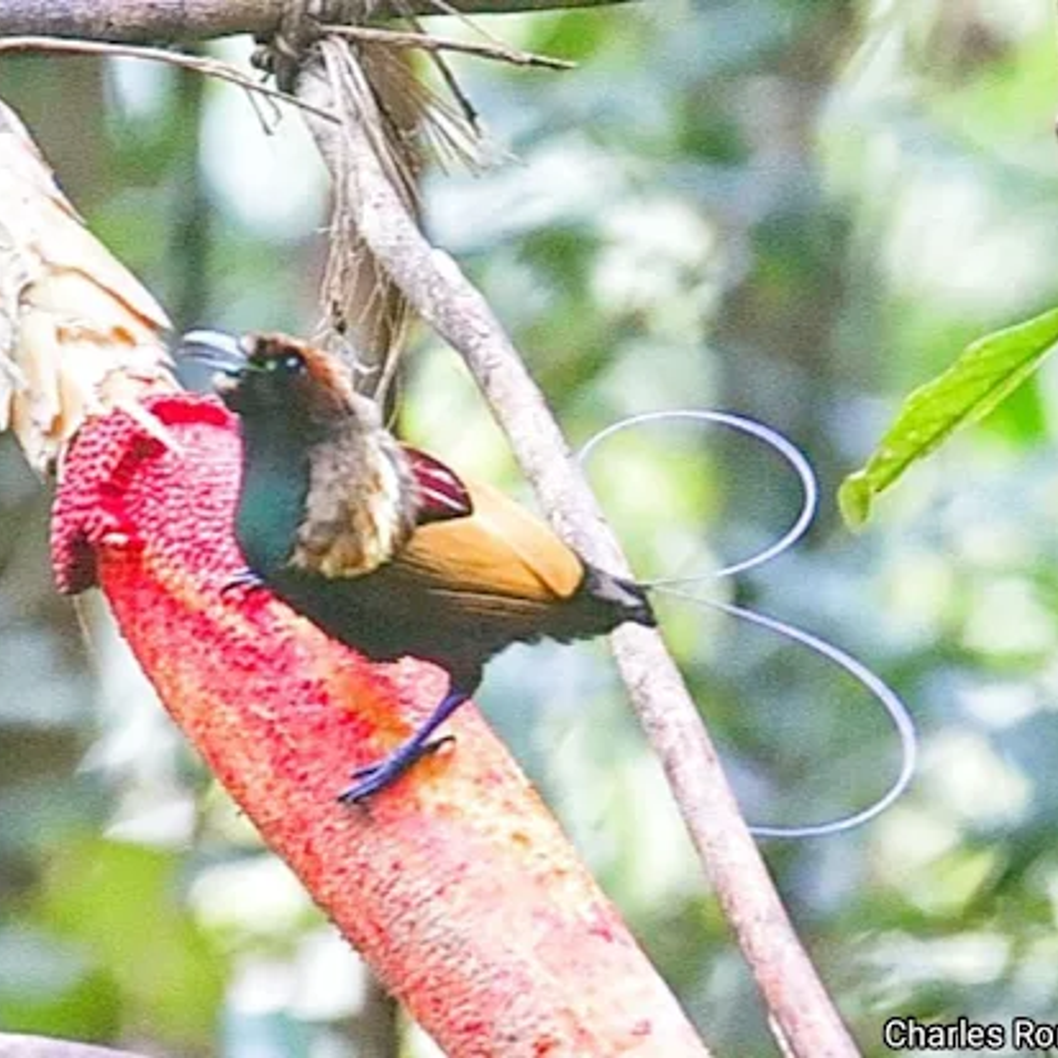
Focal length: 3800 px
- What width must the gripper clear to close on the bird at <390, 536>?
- ~6 centimeters
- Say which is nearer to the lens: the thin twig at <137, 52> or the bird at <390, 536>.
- The bird
